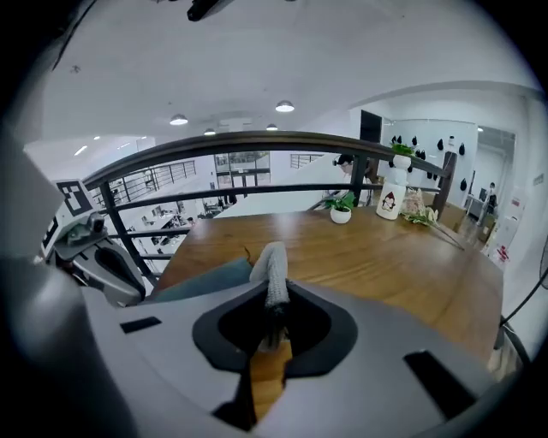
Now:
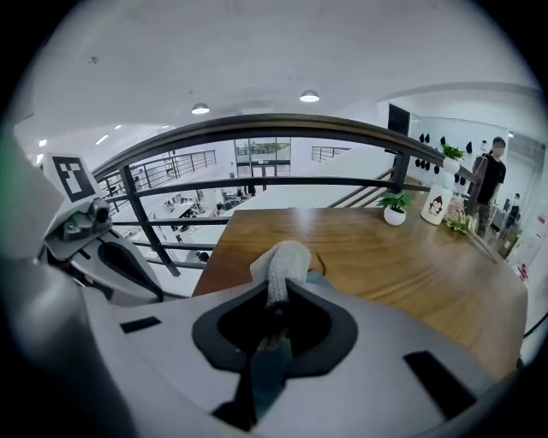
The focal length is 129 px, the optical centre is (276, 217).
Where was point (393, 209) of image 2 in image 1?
[337, 209]
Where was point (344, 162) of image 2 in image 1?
[319, 167]
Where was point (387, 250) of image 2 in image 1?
[324, 246]
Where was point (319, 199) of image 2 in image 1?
[296, 205]
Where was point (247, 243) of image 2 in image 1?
[201, 246]
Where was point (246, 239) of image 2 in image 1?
[201, 243]
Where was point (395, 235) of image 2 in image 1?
[338, 232]
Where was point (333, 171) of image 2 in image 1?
[307, 177]
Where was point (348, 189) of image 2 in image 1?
[323, 193]
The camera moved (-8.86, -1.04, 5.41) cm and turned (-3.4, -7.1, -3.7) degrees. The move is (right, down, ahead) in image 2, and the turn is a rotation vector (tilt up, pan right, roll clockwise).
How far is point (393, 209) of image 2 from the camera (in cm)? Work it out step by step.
Same point in image 1: (337, 209)
Lens distortion: too large to triangulate
Depth by eye ~ 27.6 cm
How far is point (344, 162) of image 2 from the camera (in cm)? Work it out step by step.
Same point in image 1: (319, 167)
Lens distortion: too large to triangulate
Depth by eye ~ 188.5 cm
